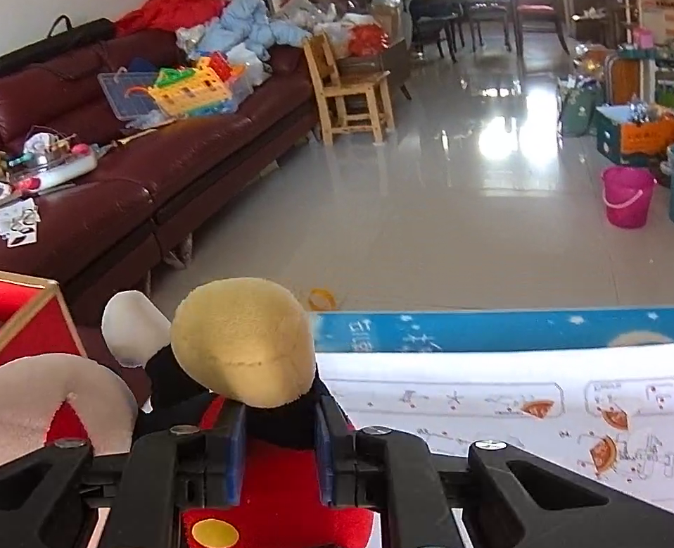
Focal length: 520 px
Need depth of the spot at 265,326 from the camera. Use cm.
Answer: 12.2 centimetres from the camera.
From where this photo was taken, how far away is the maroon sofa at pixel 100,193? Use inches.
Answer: I'd estimate 59.3 inches.
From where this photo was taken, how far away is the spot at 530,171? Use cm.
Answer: Maybe 219.4 centimetres.
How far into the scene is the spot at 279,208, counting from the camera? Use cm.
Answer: It's about 221.6 centimetres away.
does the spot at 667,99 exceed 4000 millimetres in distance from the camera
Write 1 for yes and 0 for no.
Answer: 0
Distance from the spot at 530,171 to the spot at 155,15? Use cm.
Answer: 209.8 centimetres
